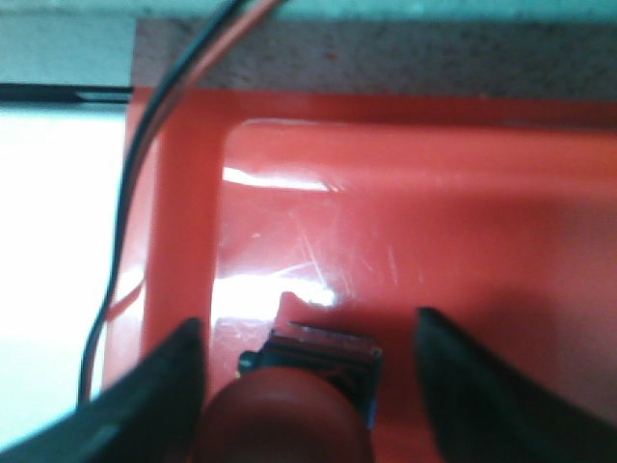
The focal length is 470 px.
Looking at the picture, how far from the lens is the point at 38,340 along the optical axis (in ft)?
0.612

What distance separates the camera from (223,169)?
17.9 cm

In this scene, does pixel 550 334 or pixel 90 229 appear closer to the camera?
pixel 550 334

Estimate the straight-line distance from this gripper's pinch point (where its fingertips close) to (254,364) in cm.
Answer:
2.6

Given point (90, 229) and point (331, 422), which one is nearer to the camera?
point (331, 422)

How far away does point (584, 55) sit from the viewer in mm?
90

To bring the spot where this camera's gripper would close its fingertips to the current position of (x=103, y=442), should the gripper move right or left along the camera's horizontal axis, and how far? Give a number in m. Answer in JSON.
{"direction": "left", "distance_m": 0.031}

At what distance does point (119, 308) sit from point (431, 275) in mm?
105

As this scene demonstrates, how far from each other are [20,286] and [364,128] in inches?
5.79

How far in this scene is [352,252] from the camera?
17.1cm

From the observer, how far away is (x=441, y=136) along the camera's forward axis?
168 mm

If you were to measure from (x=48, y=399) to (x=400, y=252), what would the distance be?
14.6cm

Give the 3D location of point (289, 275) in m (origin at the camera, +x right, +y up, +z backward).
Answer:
(-0.006, -0.020, -0.174)

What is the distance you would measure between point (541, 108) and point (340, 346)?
0.096 m

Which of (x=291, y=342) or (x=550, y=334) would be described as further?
(x=550, y=334)

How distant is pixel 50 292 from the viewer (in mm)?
187

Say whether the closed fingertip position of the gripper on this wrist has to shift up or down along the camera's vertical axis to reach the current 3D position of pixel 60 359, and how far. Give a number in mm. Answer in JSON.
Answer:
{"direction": "down", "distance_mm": 22}

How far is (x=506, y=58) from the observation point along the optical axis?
0.094 metres

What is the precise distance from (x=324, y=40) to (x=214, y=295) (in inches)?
4.40

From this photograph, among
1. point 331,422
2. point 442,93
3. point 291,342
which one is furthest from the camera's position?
point 291,342

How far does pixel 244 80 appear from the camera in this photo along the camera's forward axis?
0.382 feet

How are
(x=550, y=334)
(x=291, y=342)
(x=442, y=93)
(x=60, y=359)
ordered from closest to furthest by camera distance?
1. (x=442, y=93)
2. (x=291, y=342)
3. (x=550, y=334)
4. (x=60, y=359)

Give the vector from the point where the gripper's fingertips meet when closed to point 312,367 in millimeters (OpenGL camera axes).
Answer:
(-1, -9, -15)

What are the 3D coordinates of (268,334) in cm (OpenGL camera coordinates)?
(-1.3, -4.1, -17.3)

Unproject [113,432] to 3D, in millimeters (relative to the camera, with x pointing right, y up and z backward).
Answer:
(-28, -30, -69)

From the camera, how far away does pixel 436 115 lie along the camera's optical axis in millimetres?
161

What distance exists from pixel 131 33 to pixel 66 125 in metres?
0.113
